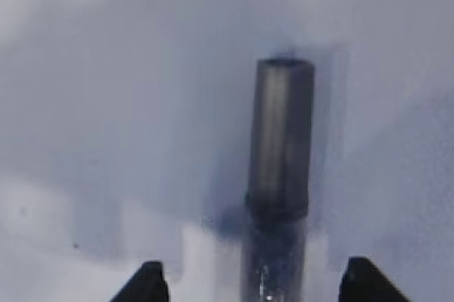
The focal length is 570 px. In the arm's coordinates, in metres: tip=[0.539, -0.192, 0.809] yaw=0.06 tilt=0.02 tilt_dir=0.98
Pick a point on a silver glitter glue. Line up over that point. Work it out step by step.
Silver glitter glue: pixel (275, 248)
Where the gripper would land: (250, 266)
Offset right in the picture ≈ 0.005 m
Offset up in the picture ≈ 0.004 m
Picture right, in the arm's axes = (cos(yaw), sin(yaw)) = (cos(0.06), sin(0.06)) = (0.998, 0.060)
Picture up, in the arm's axes = (-sin(yaw), cos(yaw)) = (-0.060, 0.998)
Move = offset right * picture right + offset up * picture up = 0.005 * (0.998, 0.060) + 0.004 * (-0.060, 0.998) = (0.005, 0.004) m
Goal = tip + move = (0.539, -0.192) + (0.005, 0.004) = (0.544, -0.188) m
Distance to move = sqrt(0.005^2 + 0.004^2) = 0.006 m
Lined up to begin with (within 0.02 m)? 0.006 < 0.02, so yes
